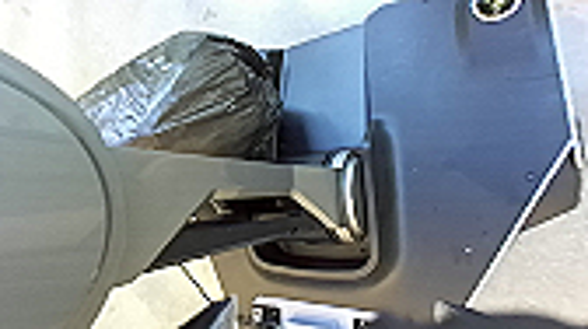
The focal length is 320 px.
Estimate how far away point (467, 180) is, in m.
0.40
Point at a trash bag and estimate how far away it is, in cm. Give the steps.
Pixel: (187, 99)
Endpoints: (101, 83), (279, 101)
Size in the image = sqrt((279 - 101)**2 + (101 - 83)**2) = 179 px
Real size ~ 23.5 cm
Depth = focal length * real size / size in the image = 320 * 23.5 / 179 = 42.0 cm
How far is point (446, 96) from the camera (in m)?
0.43
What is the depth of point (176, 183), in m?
0.20
